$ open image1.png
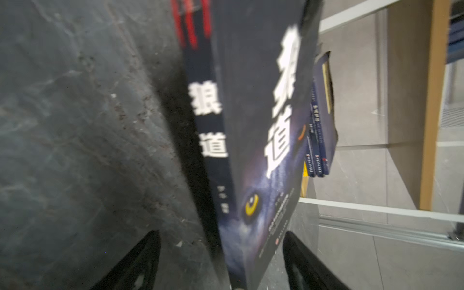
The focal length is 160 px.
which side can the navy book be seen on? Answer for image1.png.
Right
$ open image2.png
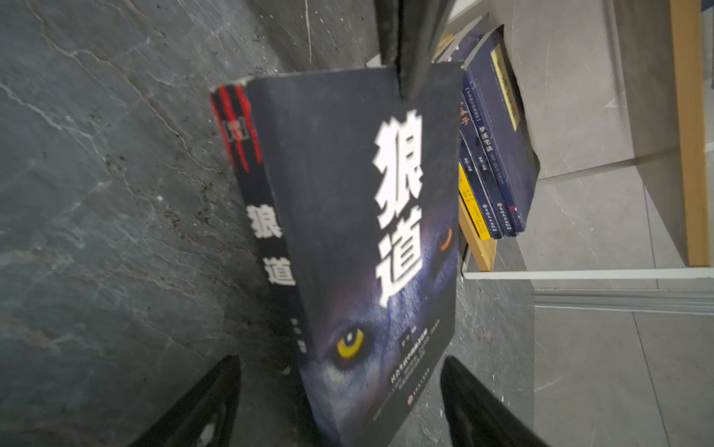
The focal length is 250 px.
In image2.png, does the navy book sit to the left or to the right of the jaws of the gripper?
Right
